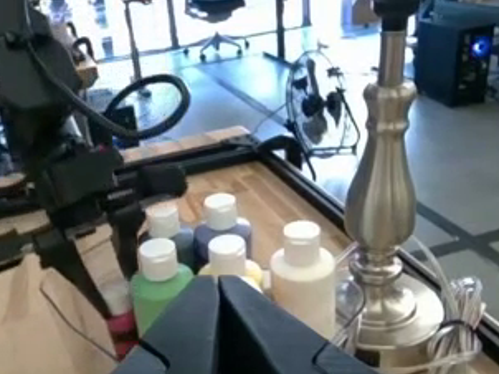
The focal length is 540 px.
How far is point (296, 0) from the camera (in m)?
4.645
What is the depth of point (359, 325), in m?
0.481
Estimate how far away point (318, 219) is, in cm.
73.1
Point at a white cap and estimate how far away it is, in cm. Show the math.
Position in the image: (157, 255)
Edge pixels: (157, 239), (157, 280)
Size in pixels = 280 - 239 = 41 px
Physical size ≈ 3.0 cm
Distance = focal length * physical size / size in pixels = 540 * 3.0 / 41 = 39.5 cm
